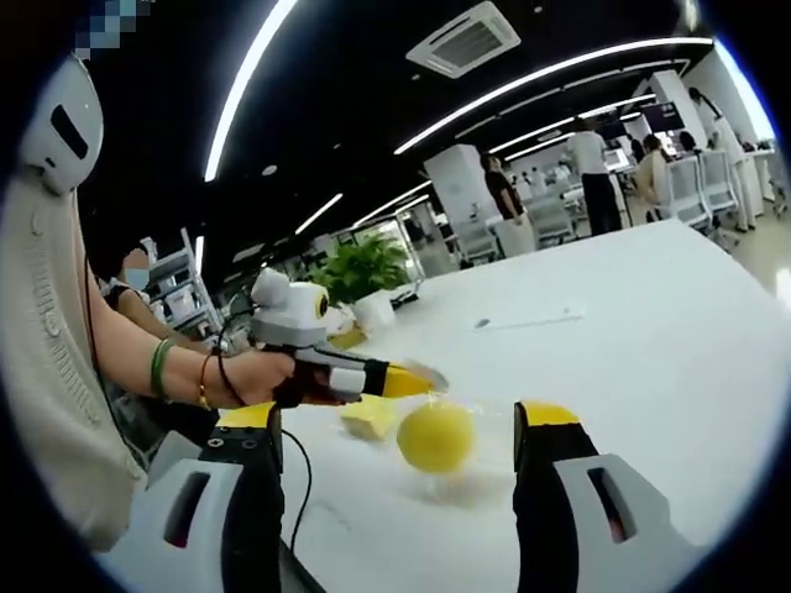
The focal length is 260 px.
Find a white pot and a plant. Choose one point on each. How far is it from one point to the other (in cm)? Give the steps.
White pot: at (375, 314), depth: about 91.7 cm
Plant: at (363, 268), depth: about 88.5 cm
Difference in the image plane: about 16.3 cm
Depth difference = 91.7 - 88.5 = 3.2 cm
Total distance = sqrt(difference in the image plane^2 + depth difference^2) = sqrt(16.3^2 + 3.2^2) = 16.6 cm
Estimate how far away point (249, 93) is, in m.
1.548
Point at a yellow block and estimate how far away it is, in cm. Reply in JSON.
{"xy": [368, 419], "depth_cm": 36.6}
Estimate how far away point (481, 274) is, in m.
1.041
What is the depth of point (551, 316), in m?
0.476
